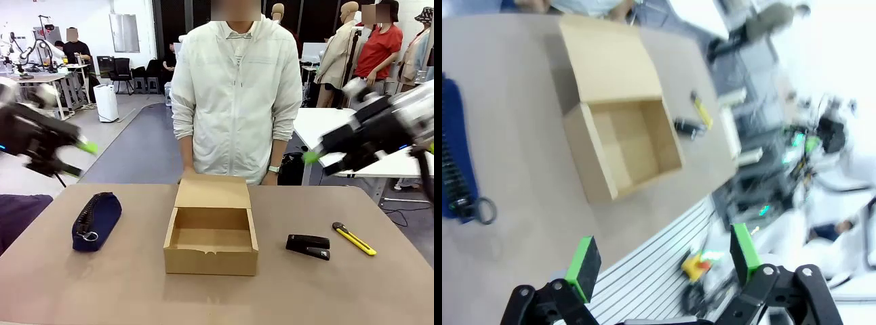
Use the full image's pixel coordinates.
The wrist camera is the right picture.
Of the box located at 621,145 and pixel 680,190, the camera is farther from pixel 680,190.
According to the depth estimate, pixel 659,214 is 0.634m from the camera.
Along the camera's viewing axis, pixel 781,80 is 2.322m out.
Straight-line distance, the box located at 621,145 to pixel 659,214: 0.205m.
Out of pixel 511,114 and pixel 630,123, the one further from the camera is pixel 630,123.
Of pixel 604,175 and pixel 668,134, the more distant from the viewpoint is pixel 668,134.
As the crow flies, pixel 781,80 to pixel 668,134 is 2.312m.
